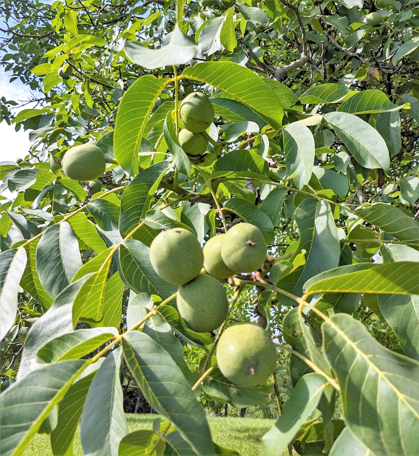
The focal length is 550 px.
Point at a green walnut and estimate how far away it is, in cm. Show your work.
Pixel: (246, 354)
Endpoints: (233, 325), (259, 384)
Size in pixels = √((259 − 233)² + (384 − 325)²) = 64 px
Real size ≈ 5.1 cm
Distance = focal length × real size ÷ size in pixels = 550 × 5.1 ÷ 64 = 43.8 cm
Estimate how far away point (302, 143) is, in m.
0.536
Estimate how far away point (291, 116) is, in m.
0.638
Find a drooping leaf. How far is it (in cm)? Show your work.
Pixel: (49, 327)
Endpoints: (17, 378), (85, 277)
Size in pixels = √((85 − 17)² + (378 − 277)²) = 122 px
Real size ≈ 10.7 cm
Distance = focal length × real size ÷ size in pixels = 550 × 10.7 ÷ 122 = 48.2 cm
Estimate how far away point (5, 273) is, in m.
0.560
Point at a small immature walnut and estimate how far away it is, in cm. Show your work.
Pixel: (196, 112)
Endpoints: (196, 91), (197, 132)
Size in pixels = √((197 − 196)² + (132 − 91)²) = 41 px
Real size ≈ 3.8 cm
Distance = focal length × real size ÷ size in pixels = 550 × 3.8 ÷ 41 = 51.0 cm
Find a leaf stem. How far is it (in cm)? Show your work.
Pixel: (72, 214)
Endpoints: (19, 246), (124, 185)
Size in pixels = √((124 − 19)² + (246 − 185)²) = 121 px
Real size ≈ 13.3 cm
Distance = focal length × real size ÷ size in pixels = 550 × 13.3 ÷ 121 = 60.5 cm
